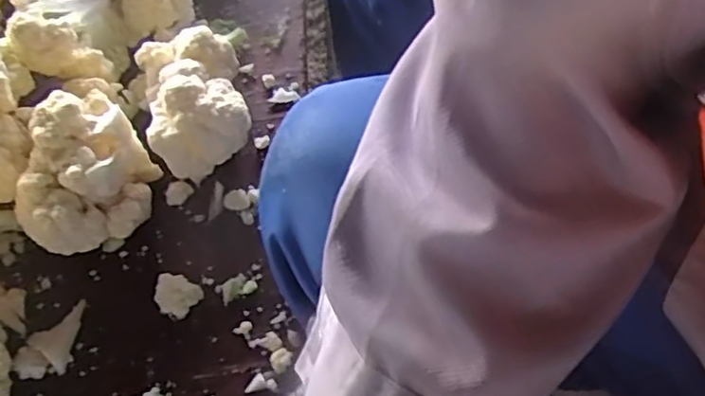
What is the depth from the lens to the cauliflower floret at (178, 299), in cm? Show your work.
Edge pixels: (153, 296), (204, 296)
Physical span parallel to the image plane ≈ 3.1 cm
Span in pixels = 204 - 153 = 51 px
Focal length ≈ 660 px
Distance = focal length × physical span / span in pixels = 660 × 3.1 / 51 = 40.1 cm
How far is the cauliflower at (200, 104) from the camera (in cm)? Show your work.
Edge pixels: (180, 30), (211, 173)
Physical span parallel to the image plane ≈ 9.6 cm
Span in pixels = √((211 - 180)² + (173 - 30)²) = 146 px
Distance = focal length × physical span / span in pixels = 660 × 9.6 / 146 = 43.4 cm
